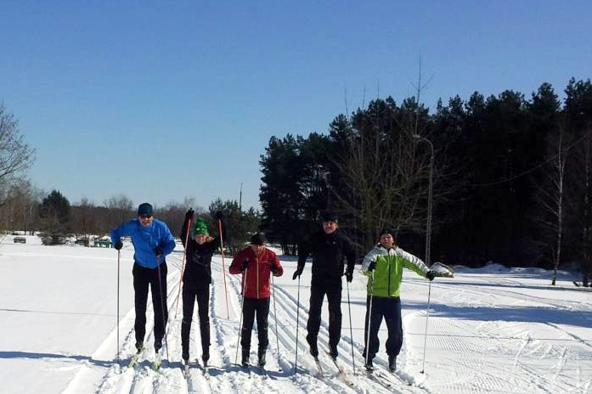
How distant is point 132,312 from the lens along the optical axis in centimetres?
1190

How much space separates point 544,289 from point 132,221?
2102cm

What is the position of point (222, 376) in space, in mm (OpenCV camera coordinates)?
(-810, 1991, 6723)

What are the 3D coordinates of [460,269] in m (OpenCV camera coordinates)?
(11.46, 5.05, 42.19)

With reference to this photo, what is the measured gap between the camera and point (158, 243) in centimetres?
738

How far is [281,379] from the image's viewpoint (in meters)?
6.68

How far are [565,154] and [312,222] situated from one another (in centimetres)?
2640

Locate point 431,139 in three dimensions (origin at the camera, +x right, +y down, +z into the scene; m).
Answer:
(8.88, -3.75, 39.62)

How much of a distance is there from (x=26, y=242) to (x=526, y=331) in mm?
64020

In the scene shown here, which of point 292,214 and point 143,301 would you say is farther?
point 292,214

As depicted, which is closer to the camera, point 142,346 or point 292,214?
point 142,346

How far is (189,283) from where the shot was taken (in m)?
7.12

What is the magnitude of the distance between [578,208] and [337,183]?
2008 centimetres

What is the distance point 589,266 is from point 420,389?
25801mm

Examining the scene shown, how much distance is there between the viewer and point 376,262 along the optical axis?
23.9 feet

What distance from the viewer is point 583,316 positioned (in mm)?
14141

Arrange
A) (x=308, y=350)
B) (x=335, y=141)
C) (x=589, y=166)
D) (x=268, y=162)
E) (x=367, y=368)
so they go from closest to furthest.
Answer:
(x=367, y=368) → (x=308, y=350) → (x=589, y=166) → (x=335, y=141) → (x=268, y=162)

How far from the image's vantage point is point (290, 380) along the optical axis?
6652 mm

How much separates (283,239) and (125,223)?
5065 cm

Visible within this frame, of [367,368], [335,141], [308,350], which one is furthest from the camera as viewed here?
[335,141]

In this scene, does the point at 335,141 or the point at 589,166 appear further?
the point at 335,141

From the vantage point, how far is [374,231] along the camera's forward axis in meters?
24.7

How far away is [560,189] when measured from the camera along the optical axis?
31.6 metres
